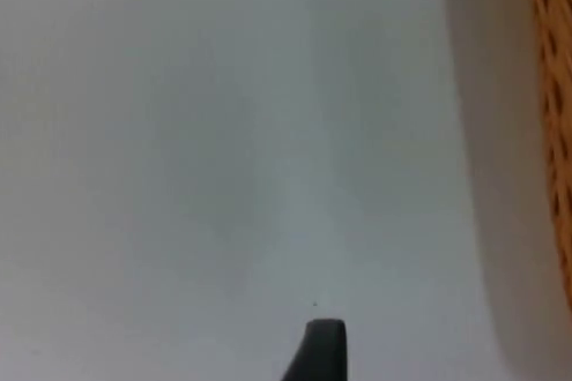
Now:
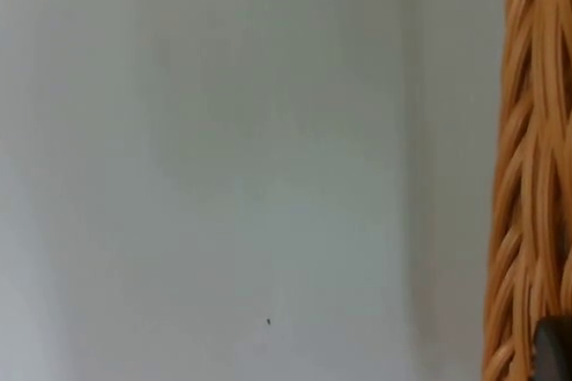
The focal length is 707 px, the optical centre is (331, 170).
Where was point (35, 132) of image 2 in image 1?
[146, 155]
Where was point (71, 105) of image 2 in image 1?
[170, 137]
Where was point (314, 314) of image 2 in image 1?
[352, 302]
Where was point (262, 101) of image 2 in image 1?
[305, 135]
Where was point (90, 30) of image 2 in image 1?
[184, 87]
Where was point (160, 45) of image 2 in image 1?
[230, 96]
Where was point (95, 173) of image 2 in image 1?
[185, 185]
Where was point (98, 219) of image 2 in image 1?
[187, 218]
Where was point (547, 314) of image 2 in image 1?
moved
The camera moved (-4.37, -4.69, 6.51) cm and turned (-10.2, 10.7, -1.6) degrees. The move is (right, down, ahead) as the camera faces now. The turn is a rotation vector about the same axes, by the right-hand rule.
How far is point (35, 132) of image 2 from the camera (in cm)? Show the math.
Same point in image 1: (146, 155)
Lens distortion: small
With the camera's turn undone = (146, 155) rotated by (10.2, -10.7, 1.6) degrees = (-8, 13)
Shift in y = 13 - 132 = -119 px
Pixels from centre = 13 - 170 = -157 px
Depth = (focal length * move down - pixels from centre * move ahead) / shift = (707 * (-4.69) - (-157) * 6.51) / (-119) = (-3315.83 - (-1022.07)) / (-119) = -2293.76 / (-119) = 19.3 cm
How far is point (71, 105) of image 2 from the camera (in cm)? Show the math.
Same point in image 1: (170, 137)
Lens distortion: small
With the camera's turn undone = (170, 137) rotated by (10.2, -10.7, 1.6) degrees = (19, -5)
Shift in y = -5 - 105 = -110 px
Pixels from centre = -5 - 170 = -175 px
Depth = (focal length * move down - pixels from centre * move ahead) / shift = (707 * (-4.69) - (-175) * 6.51) / (-110) = (-3315.83 - (-1139.25)) / (-110) = -2176.58 / (-110) = 19.8 cm
